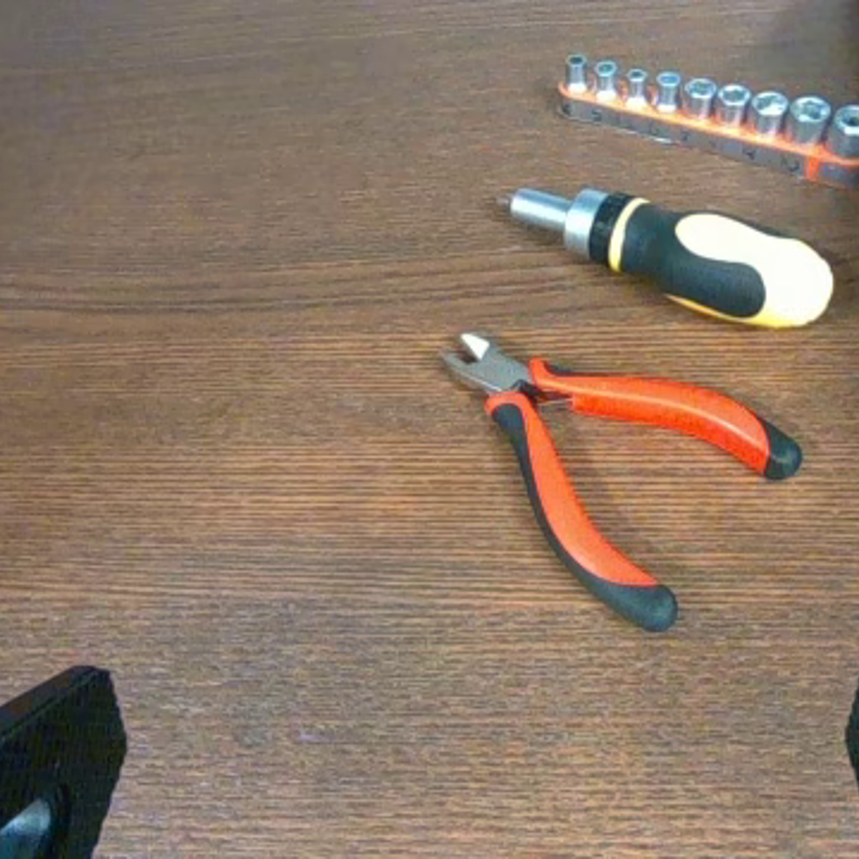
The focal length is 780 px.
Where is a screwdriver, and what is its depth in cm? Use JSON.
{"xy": [740, 273], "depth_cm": 22.7}
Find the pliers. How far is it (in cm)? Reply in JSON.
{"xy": [683, 406], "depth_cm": 22.2}
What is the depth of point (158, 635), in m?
0.216
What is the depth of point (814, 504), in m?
0.214
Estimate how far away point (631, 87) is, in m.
0.295
